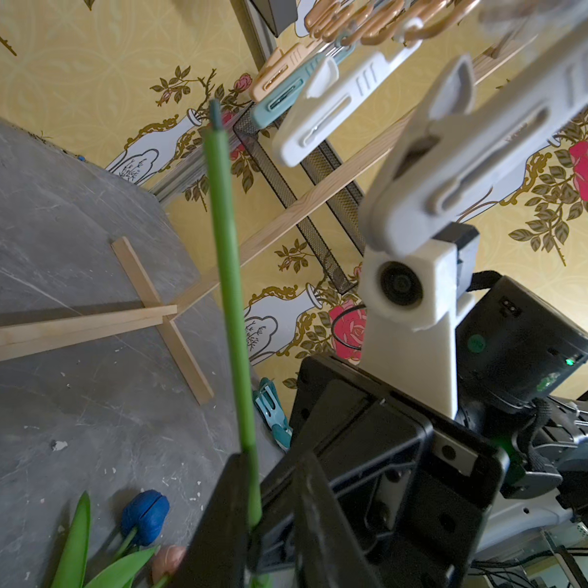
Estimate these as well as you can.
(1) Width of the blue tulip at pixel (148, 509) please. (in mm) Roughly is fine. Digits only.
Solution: 36
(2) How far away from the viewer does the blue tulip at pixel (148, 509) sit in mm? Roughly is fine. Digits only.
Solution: 284
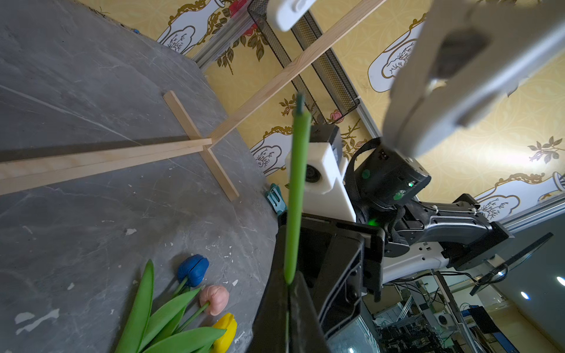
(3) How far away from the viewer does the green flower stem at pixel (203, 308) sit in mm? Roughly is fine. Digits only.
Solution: 275
